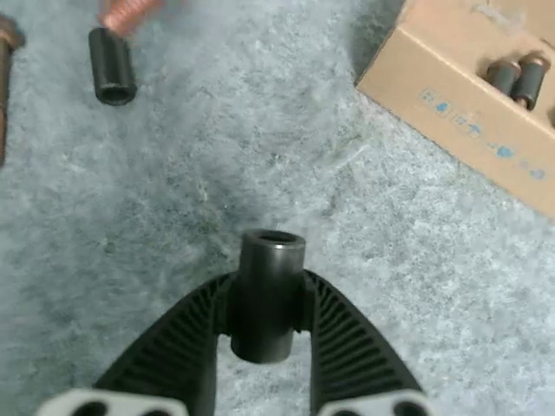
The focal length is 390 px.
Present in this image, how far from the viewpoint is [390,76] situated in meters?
0.21

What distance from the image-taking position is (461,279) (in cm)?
21.2

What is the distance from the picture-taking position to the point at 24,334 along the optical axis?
0.15 m

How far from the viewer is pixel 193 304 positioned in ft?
0.35

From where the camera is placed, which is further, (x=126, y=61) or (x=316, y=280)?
(x=126, y=61)

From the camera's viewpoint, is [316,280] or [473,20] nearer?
[316,280]

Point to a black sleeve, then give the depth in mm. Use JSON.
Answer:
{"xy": [270, 255], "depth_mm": 110}

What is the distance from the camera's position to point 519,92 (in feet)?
0.84

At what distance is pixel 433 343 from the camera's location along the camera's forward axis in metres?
0.19

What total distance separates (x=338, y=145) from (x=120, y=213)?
4.71 inches

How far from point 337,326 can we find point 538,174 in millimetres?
185

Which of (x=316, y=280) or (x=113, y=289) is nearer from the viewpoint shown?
(x=316, y=280)

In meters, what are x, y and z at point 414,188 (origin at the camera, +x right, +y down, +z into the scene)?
(0.073, -0.012, 0.226)

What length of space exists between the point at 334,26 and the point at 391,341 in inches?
7.64

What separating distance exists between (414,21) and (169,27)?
0.550ft

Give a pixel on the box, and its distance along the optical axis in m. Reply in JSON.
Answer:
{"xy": [451, 107], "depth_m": 0.213}

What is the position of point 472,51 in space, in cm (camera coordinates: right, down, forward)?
(13.1, -11.2, 28.0)

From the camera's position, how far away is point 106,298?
16.3cm

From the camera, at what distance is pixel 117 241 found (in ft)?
0.56
